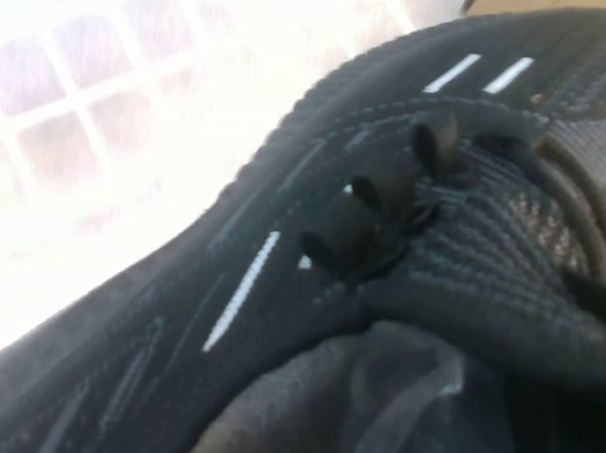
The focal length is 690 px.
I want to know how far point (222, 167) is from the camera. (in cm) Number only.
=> 38.6
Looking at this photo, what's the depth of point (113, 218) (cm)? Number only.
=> 36.9
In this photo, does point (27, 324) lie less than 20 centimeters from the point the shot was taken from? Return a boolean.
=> false
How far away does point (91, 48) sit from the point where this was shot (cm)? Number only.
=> 38.3
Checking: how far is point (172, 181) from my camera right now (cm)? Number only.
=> 37.9
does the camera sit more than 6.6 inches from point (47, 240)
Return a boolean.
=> true
